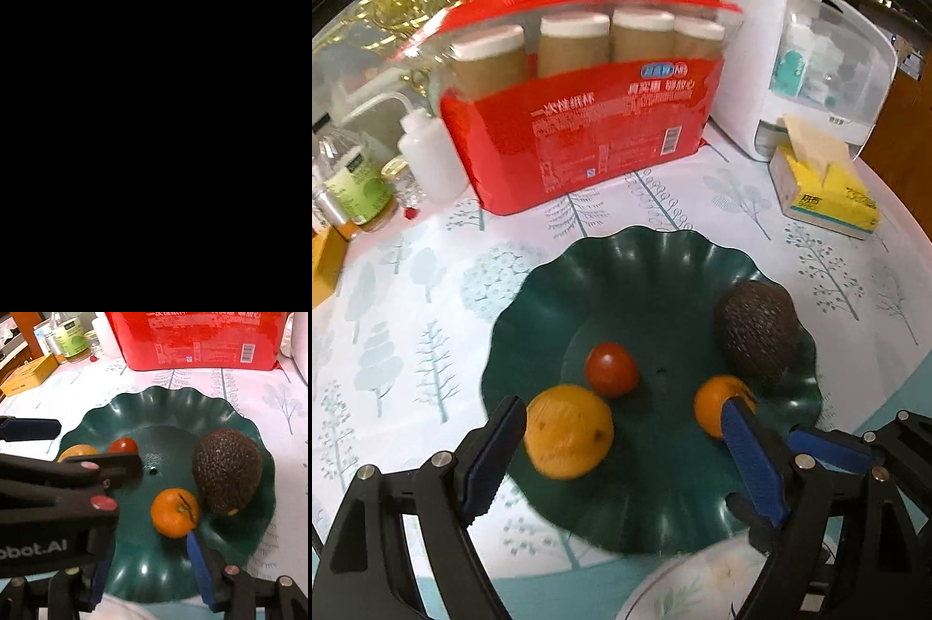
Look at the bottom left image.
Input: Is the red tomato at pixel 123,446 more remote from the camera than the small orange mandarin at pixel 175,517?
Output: Yes.
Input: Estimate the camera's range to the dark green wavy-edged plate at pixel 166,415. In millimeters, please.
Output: Approximately 231 mm.
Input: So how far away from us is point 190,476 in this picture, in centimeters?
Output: Approximately 18.6 cm.
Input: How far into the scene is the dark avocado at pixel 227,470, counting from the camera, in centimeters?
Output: Approximately 13.0 cm.
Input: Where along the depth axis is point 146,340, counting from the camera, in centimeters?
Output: Approximately 25.3 cm.
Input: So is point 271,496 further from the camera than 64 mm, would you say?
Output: Yes.
